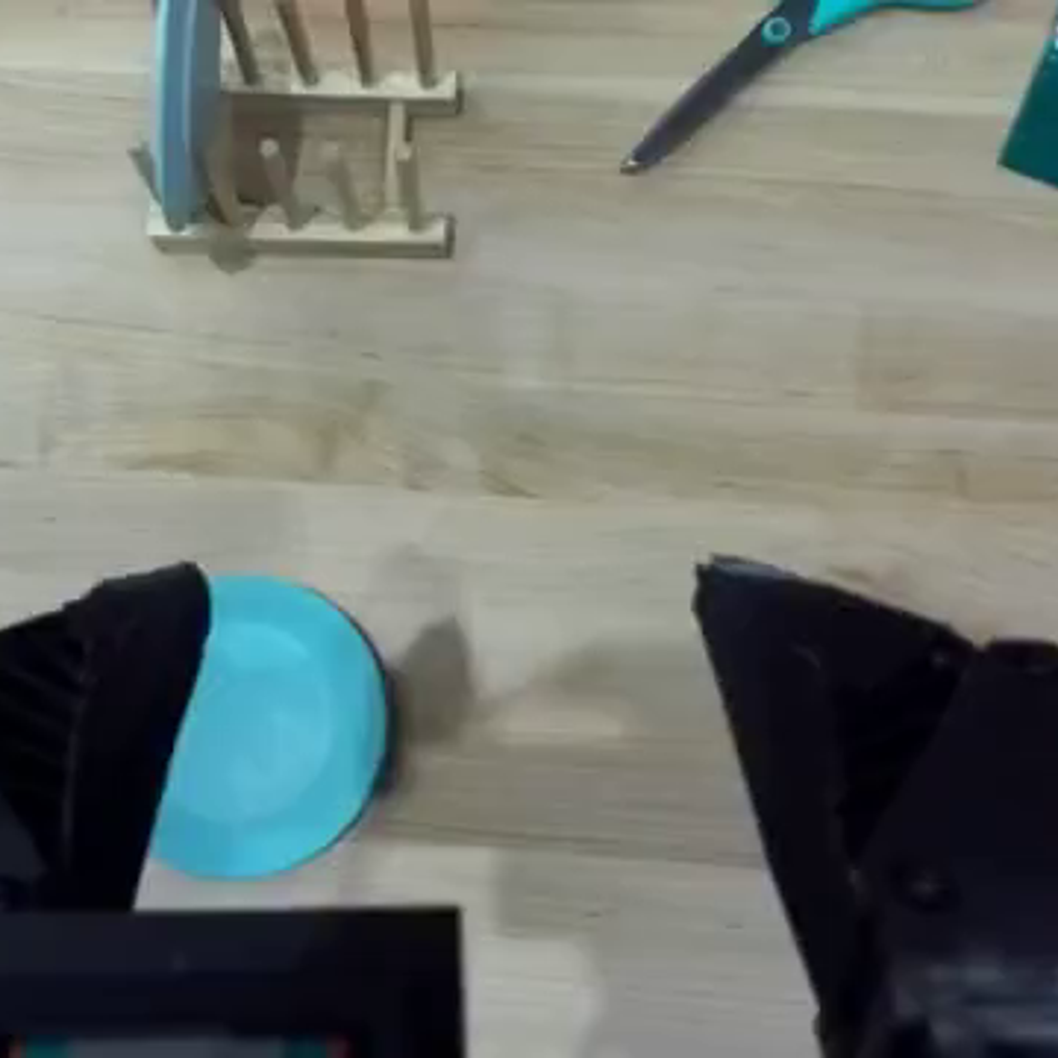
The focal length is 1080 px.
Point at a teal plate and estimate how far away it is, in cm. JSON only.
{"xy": [263, 724], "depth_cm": 41.5}
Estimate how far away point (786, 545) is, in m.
0.427
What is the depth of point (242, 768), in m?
0.412
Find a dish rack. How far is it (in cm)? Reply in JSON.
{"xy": [315, 148], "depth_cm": 46.5}
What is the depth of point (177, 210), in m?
0.394
